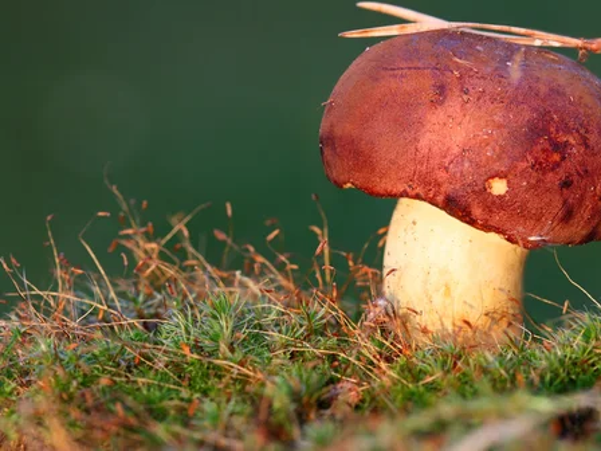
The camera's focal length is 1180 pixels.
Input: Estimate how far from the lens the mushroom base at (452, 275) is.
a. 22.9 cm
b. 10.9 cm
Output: a. 22.9 cm
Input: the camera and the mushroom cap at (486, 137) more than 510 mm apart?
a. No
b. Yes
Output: a. No
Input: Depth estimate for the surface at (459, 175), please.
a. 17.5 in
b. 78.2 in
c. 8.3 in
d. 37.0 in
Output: c. 8.3 in
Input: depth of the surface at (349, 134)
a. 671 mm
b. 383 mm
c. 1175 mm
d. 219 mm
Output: d. 219 mm
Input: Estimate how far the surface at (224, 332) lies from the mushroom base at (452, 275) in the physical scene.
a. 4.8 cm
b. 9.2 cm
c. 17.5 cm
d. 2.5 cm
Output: a. 4.8 cm
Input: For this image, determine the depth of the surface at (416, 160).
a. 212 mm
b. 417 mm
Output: a. 212 mm
